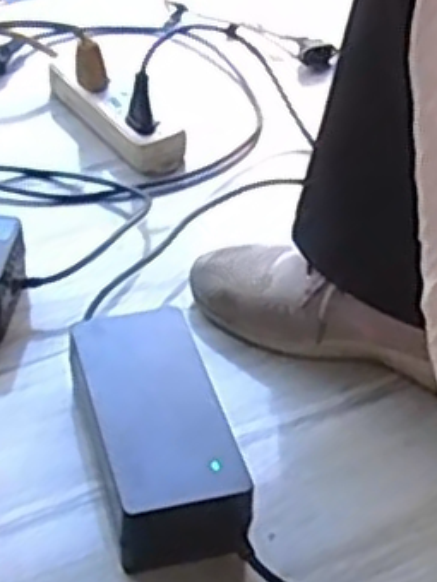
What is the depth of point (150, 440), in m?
0.589
